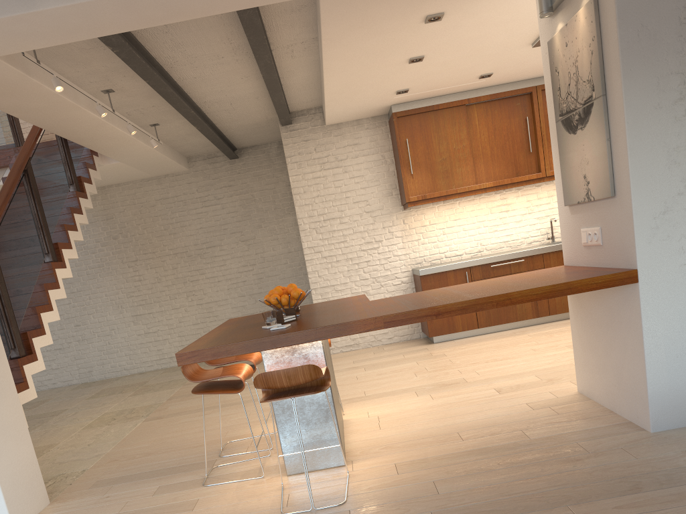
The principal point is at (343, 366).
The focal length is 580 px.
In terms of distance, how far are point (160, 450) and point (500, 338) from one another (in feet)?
12.9

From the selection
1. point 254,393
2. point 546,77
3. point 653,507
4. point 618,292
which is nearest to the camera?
point 653,507

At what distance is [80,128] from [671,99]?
197 inches

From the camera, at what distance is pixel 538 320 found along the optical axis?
7.10 meters

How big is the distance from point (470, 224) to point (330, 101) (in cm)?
240

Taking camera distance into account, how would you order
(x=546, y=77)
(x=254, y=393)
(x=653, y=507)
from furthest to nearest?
(x=254, y=393)
(x=546, y=77)
(x=653, y=507)

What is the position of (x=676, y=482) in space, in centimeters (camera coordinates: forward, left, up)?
(266, -152, -53)

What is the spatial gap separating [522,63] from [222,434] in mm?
4748

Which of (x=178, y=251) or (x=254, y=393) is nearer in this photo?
(x=254, y=393)

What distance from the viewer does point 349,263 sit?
7.46 metres

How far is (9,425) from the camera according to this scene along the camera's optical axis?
3632mm

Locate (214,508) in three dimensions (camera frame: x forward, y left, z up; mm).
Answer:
(3324, 734, -816)

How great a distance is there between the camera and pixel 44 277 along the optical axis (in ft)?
18.1

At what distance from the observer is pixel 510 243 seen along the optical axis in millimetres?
7448

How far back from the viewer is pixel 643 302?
312 centimetres

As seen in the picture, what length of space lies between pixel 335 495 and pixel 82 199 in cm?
502

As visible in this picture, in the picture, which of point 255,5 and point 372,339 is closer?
point 255,5

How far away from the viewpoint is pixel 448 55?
5236 millimetres

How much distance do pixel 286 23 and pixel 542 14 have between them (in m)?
1.97

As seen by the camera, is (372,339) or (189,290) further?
(189,290)

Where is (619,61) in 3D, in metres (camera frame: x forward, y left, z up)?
(2.90, -1.37, 1.51)

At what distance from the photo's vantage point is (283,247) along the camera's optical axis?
29.3ft

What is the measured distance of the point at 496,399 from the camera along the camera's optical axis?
441cm
